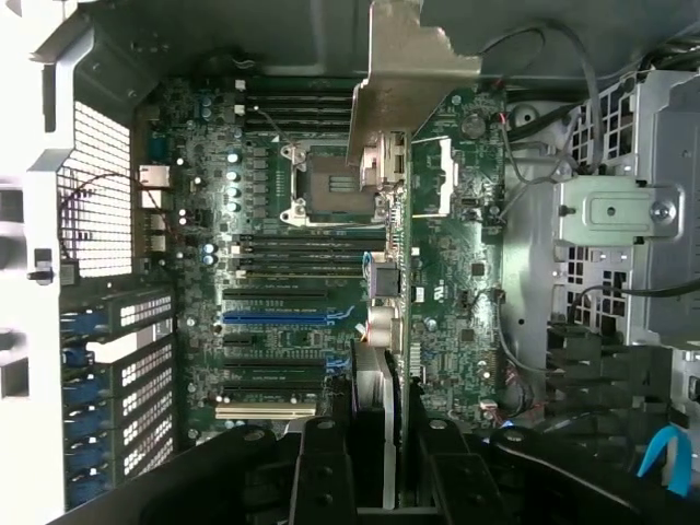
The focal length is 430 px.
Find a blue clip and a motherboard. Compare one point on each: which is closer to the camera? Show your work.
Blue clip: pixel (681, 442), depth ≈ 25.6 cm
Motherboard: pixel (304, 256), depth ≈ 37.4 cm
Compare the depths: 25.6 < 37.4
Closer: blue clip
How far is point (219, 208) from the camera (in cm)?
37.3
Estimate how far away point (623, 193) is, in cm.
29.7
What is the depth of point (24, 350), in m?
0.390
